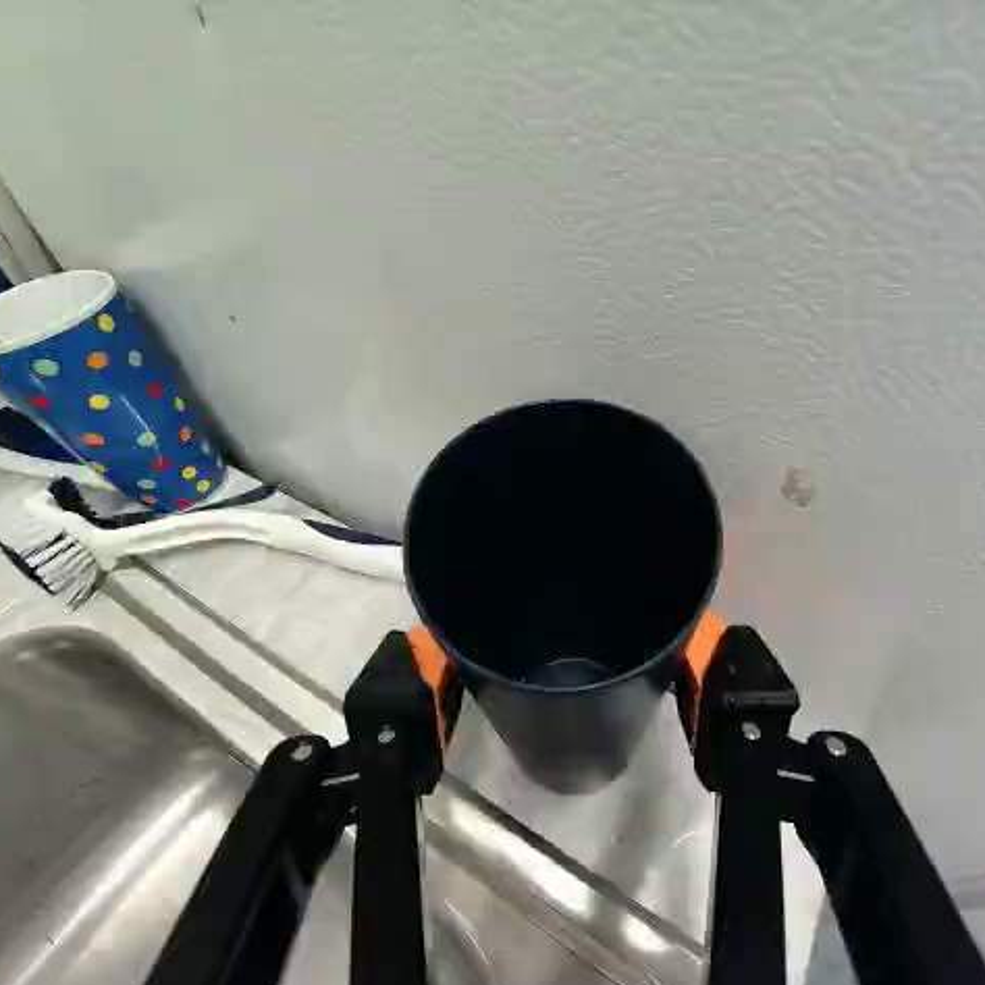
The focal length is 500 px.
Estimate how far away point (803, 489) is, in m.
0.139
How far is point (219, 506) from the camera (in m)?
0.333
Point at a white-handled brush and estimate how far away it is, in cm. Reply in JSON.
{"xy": [67, 555], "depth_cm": 29.2}
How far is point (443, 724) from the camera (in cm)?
14.4
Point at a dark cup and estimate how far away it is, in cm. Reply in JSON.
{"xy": [566, 520], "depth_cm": 16.7}
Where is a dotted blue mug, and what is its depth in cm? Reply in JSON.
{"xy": [57, 343], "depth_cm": 25.5}
